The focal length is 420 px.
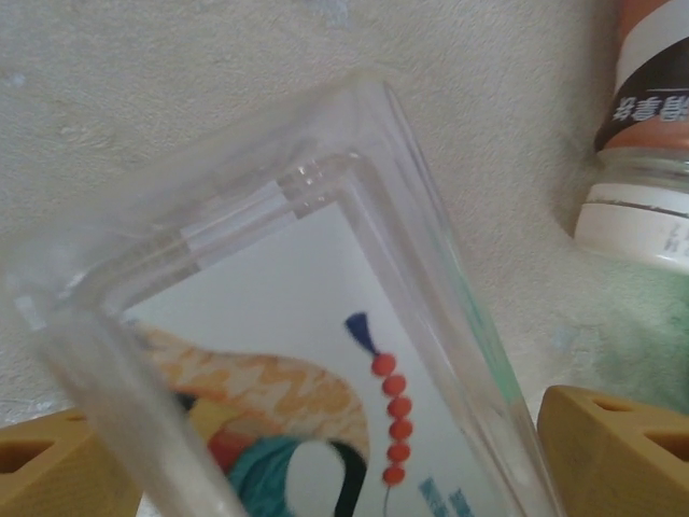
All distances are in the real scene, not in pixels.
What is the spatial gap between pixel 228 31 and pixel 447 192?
0.07 metres

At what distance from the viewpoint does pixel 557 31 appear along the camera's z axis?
126 millimetres

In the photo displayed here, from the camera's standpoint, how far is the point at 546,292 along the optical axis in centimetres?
12.8

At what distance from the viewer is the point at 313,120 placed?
11.3cm

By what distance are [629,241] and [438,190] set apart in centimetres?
5.0

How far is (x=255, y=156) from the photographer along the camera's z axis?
0.11 m

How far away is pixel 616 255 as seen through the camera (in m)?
0.11

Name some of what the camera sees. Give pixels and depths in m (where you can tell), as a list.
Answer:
- orange-brown labelled bottle (647,119): 0.102 m
- clear square bottle (291,323)

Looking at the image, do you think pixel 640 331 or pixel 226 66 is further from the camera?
pixel 640 331

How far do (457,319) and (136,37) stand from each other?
4.50 inches

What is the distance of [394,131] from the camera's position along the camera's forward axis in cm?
11.8

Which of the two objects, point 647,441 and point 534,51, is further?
point 534,51

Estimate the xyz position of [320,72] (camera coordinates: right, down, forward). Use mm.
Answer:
(-5, -49, 113)

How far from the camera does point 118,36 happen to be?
0.10 metres

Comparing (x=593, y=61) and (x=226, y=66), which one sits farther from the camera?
(x=593, y=61)

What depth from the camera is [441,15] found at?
119 mm

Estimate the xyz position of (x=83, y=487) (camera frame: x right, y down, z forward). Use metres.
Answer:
(-0.044, 0.040, 0.071)
